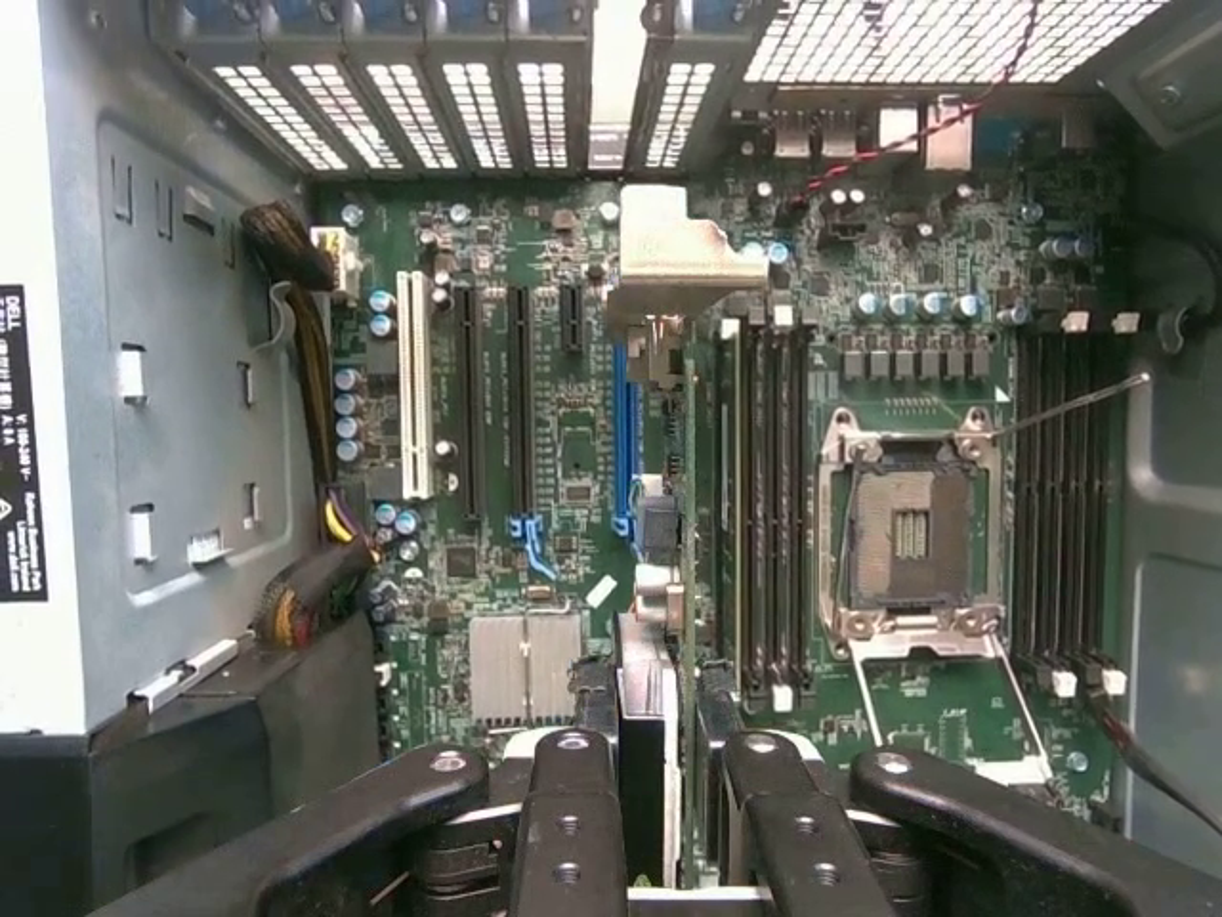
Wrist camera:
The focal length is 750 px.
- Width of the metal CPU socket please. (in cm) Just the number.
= 5.0
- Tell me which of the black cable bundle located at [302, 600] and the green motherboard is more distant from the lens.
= green motherboard
